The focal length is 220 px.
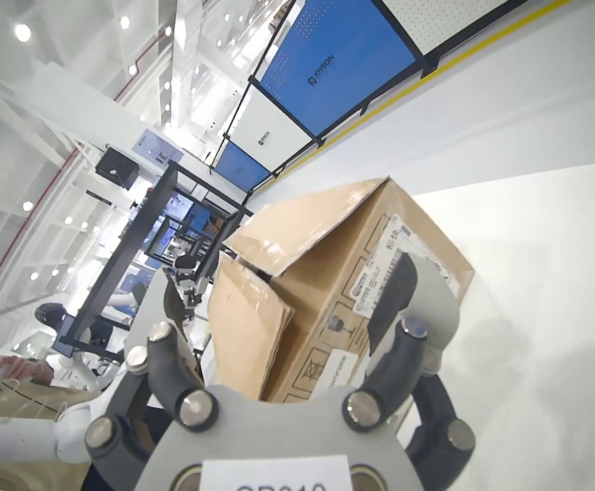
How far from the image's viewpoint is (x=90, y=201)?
4.340 meters

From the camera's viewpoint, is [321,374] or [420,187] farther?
[420,187]

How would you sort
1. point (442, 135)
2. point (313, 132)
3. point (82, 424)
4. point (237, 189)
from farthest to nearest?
point (237, 189), point (313, 132), point (442, 135), point (82, 424)

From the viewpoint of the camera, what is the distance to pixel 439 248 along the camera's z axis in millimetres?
209

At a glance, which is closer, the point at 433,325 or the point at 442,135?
the point at 433,325

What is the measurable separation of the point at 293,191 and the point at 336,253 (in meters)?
2.870

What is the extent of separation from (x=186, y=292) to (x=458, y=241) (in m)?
0.536

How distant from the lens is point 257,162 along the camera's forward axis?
373.7cm

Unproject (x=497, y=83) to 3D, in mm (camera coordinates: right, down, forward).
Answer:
(1149, -925, 1125)

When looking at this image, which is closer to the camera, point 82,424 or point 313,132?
point 82,424

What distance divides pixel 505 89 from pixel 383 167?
777 millimetres

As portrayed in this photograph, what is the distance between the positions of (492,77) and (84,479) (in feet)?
8.270

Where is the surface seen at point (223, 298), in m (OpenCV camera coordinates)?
(-0.101, 0.074, 0.337)

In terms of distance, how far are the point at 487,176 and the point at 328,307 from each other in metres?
1.215

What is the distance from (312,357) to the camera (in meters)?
0.164

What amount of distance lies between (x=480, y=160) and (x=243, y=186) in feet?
12.622

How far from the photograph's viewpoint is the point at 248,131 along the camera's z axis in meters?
3.284

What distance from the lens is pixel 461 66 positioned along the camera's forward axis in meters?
1.435

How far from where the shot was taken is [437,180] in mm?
1181

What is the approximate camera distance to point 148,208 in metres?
0.912

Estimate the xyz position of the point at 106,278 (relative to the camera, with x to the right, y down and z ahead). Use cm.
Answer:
(-69.5, 11.0, 83.9)

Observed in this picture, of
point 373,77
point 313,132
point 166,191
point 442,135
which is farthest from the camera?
point 313,132

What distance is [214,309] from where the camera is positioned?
0.368 m
